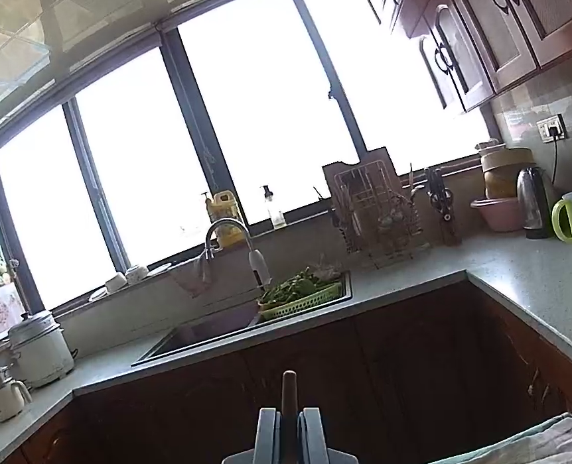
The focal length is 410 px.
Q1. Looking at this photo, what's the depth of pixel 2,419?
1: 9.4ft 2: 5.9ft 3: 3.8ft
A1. 3: 3.8ft

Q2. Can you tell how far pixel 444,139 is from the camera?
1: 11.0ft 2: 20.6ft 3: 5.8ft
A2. 3: 5.8ft

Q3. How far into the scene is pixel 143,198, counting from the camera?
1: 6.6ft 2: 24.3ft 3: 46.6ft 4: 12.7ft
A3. 1: 6.6ft

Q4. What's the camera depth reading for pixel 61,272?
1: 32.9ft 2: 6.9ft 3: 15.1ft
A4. 2: 6.9ft

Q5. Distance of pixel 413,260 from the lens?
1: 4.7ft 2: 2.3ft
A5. 1: 4.7ft

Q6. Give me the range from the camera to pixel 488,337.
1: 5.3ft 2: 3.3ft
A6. 2: 3.3ft

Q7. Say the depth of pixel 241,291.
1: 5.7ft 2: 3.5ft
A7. 1: 5.7ft

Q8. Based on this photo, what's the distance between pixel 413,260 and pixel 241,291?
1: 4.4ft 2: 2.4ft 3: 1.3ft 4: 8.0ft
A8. 2: 2.4ft

